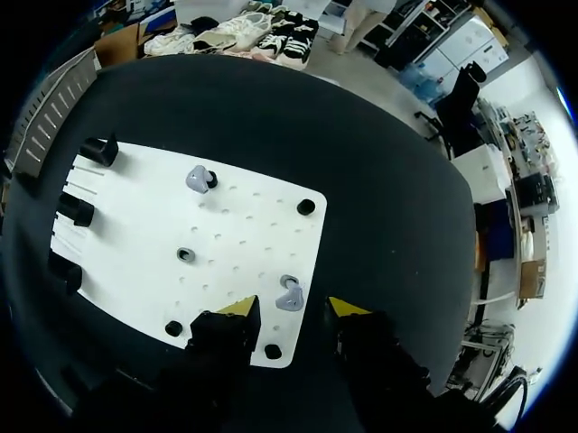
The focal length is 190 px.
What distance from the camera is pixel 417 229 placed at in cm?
20.6

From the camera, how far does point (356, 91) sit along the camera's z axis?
1.338 meters

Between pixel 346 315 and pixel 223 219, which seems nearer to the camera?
pixel 346 315

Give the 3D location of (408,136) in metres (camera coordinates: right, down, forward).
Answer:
(0.184, -0.144, 0.238)

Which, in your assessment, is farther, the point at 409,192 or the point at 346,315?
the point at 409,192

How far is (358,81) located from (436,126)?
1092mm

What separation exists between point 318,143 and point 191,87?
0.168 meters

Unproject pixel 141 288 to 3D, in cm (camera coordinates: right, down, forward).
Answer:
(-12.2, 5.0, 11.2)

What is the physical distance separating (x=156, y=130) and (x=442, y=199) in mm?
397

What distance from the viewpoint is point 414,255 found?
197mm

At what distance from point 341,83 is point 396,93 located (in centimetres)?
84.9

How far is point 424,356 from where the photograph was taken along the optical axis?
0.605ft

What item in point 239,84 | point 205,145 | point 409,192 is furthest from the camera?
point 409,192

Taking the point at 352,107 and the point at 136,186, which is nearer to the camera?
the point at 136,186

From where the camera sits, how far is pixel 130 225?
116mm

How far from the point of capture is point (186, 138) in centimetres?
14.8

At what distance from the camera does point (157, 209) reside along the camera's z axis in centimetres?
12.6

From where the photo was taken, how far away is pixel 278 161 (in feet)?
0.554

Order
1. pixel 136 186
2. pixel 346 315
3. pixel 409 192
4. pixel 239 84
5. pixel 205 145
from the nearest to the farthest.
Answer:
1. pixel 346 315
2. pixel 136 186
3. pixel 205 145
4. pixel 239 84
5. pixel 409 192

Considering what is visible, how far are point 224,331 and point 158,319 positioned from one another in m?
0.092

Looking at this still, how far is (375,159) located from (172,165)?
21.5 cm

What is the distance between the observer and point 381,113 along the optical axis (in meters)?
0.230

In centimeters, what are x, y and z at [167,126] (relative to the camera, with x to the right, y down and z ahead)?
(-12.8, -10.2, 14.4)
